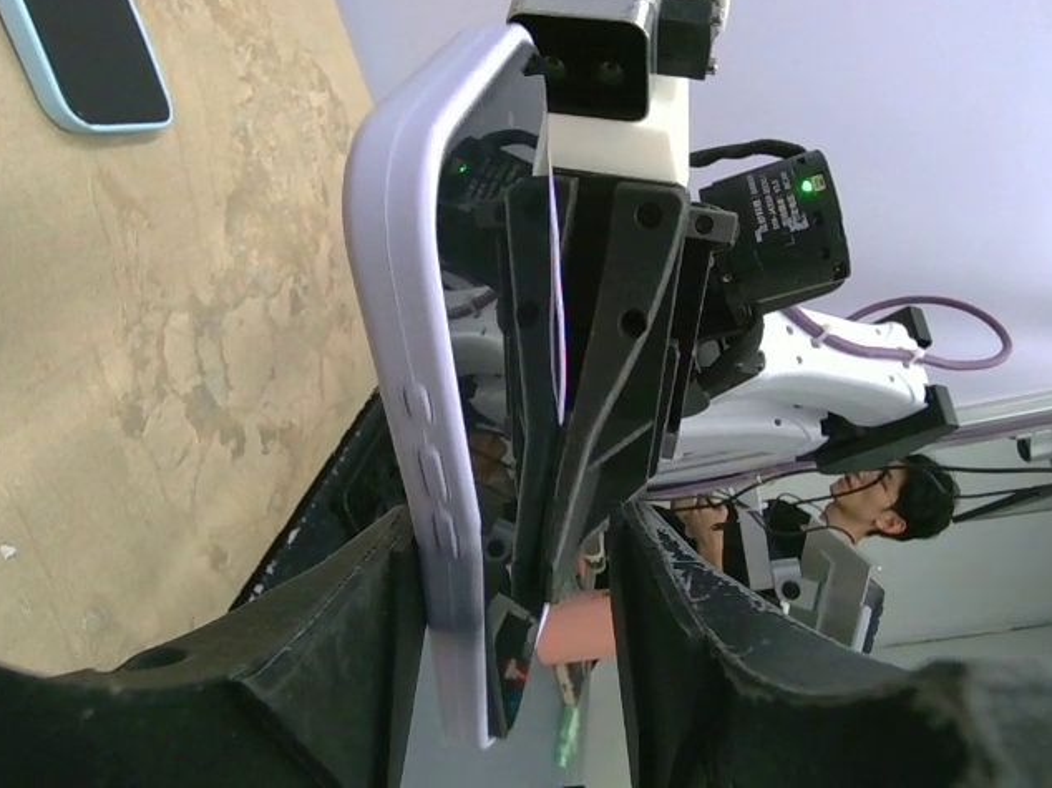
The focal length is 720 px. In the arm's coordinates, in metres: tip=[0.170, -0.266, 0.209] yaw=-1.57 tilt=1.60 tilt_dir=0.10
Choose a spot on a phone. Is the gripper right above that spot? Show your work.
Phone: pixel (78, 37)
Where the gripper would land: left of the image
Offset right in the image ≈ -0.089 m (measured parallel to the ground, though from here the point appears right of the landing spot)
Offset up in the image ≈ 0.248 m
Image right, in the arm's axes = (cos(yaw), sin(yaw)) = (cos(-1.57), sin(-1.57)) = (0.001, -1.000)
Image up, in the arm's axes = (-sin(yaw), cos(yaw)) = (1.000, 0.001)
Move = offset right · image right + offset up · image up = -0.089 · (0.001, -1.000) + 0.248 · (1.000, 0.001) = (0.248, 0.089) m
Target = tip + move = (0.170, -0.266) + (0.248, 0.089) = (0.418, -0.177) m
Length of the move = √(0.248² + 0.089²) = 0.263 m
Lined up (within 0.02 m)? 0.263 ≥ 0.02, so no
